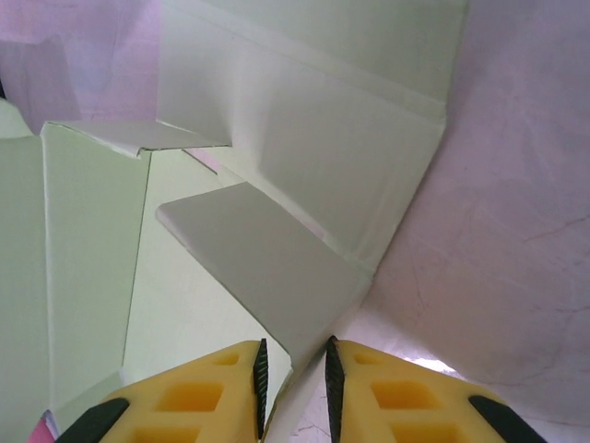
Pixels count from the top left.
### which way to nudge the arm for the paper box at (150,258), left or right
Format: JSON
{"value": "left"}

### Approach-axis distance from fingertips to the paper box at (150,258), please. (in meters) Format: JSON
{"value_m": 0.067}

